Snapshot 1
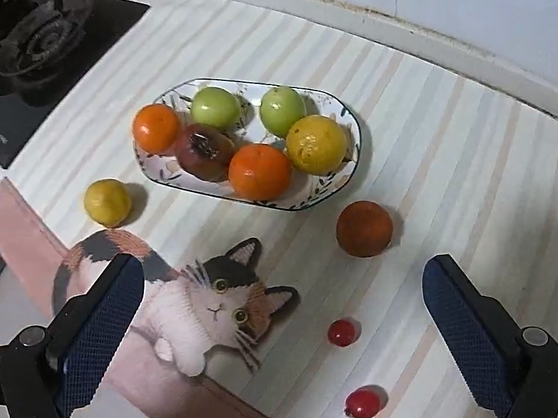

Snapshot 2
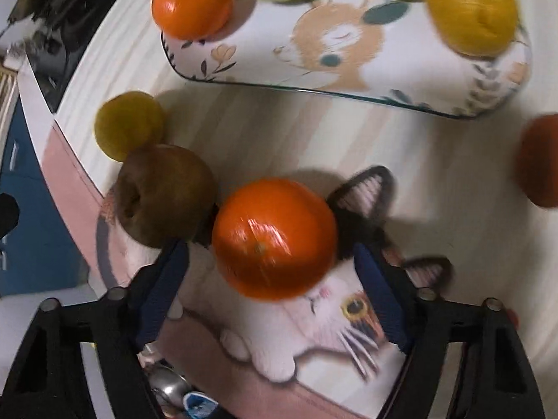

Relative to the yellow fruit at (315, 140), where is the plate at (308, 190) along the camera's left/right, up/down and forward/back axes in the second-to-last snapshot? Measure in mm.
Left: 4 mm, down: 52 mm, forward: 32 mm
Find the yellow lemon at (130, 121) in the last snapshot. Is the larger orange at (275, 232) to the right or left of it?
Right
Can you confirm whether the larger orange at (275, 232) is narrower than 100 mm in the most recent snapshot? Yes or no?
Yes
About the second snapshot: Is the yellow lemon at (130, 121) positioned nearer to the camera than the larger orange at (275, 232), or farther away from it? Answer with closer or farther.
Farther
